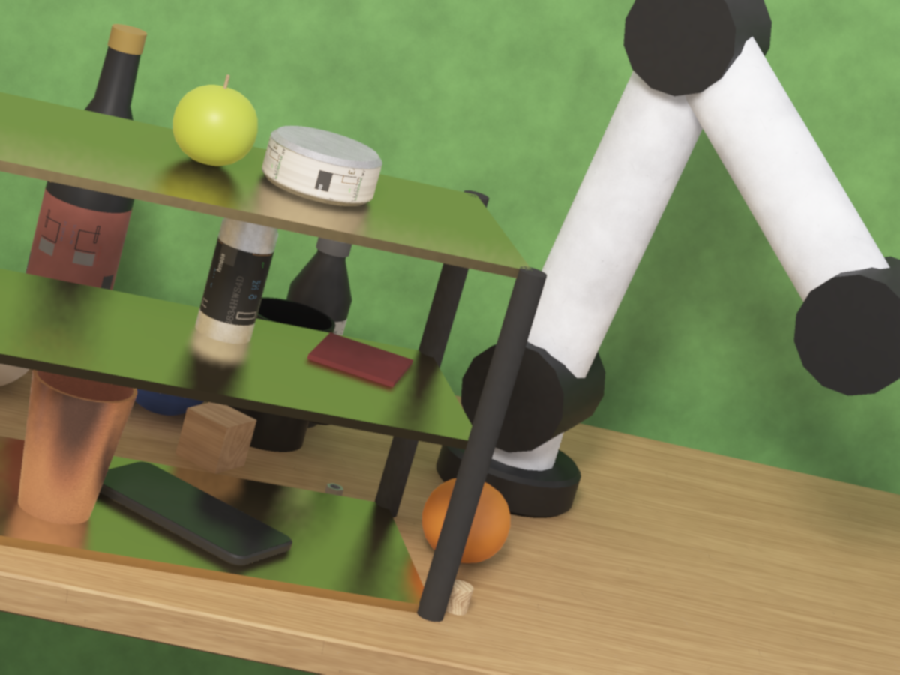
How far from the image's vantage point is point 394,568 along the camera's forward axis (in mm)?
1865

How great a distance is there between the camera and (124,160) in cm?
171.6

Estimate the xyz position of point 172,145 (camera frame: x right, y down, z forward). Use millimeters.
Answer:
(-206, -142, 1791)

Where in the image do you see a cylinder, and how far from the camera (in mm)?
(460,598), 1826 mm

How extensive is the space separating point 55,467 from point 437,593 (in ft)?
0.98

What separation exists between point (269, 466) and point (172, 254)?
42.1 centimetres

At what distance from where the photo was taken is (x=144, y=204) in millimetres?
2351

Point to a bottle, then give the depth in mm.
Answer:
(236, 281), 1816 mm

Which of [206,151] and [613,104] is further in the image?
[613,104]

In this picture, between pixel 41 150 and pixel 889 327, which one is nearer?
pixel 41 150

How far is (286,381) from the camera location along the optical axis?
1785mm

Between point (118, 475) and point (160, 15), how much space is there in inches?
23.38

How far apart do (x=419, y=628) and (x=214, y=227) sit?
69.4 centimetres

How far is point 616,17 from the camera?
7.691 ft

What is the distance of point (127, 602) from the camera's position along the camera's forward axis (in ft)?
5.58

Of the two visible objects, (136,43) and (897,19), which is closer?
(136,43)

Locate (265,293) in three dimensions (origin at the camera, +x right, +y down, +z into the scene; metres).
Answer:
(-0.183, -0.044, 2.395)

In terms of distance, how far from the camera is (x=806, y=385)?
98.24 inches

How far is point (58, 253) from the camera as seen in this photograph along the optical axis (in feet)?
6.73
